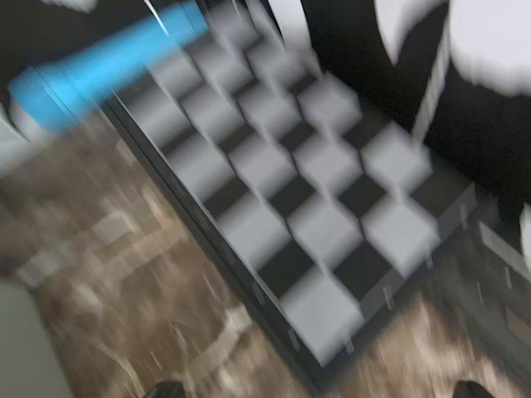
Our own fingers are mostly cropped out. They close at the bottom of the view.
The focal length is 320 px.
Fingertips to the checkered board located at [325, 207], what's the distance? ~17.3 centimeters
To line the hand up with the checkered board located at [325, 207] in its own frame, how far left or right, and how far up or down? 0.8 centimeters to the right, 2.7 centimeters down
